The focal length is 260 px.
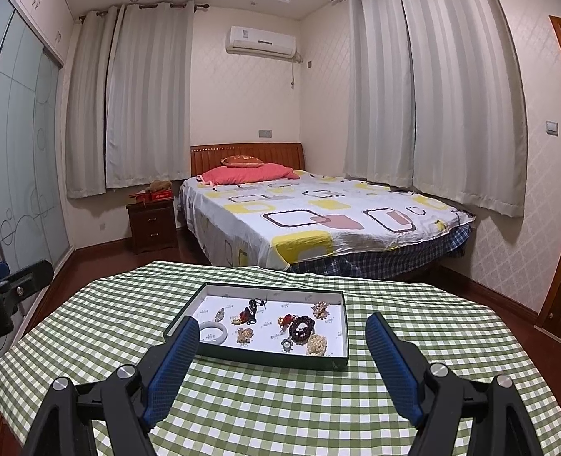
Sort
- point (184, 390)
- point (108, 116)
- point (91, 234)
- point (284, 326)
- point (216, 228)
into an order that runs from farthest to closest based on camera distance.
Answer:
point (91, 234) > point (108, 116) > point (216, 228) > point (284, 326) > point (184, 390)

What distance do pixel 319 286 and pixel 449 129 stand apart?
1488 mm

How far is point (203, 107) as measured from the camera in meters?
2.516

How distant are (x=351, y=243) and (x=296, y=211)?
33.1cm

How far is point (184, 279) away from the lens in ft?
2.180

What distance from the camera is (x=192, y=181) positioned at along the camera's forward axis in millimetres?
2362

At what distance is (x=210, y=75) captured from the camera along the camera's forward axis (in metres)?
2.431

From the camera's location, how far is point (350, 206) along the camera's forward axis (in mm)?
1274

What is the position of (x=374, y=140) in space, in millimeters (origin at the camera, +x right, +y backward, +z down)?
(793, -1979, -755)

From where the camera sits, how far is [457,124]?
4.189 ft

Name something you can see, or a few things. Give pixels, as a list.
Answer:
- pale bead bracelet (317, 344)
- white jade bangle (213, 333)
- dark bead bracelet (301, 329)

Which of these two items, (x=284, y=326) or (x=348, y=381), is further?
(x=284, y=326)

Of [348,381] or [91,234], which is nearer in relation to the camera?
[348,381]

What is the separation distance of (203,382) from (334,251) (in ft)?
2.045

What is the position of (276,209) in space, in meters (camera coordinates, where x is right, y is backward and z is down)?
(-0.016, -1.156, -0.082)

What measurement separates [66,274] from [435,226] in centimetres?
286.3

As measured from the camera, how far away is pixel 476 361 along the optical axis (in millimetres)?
326

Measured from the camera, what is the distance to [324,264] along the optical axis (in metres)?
0.857
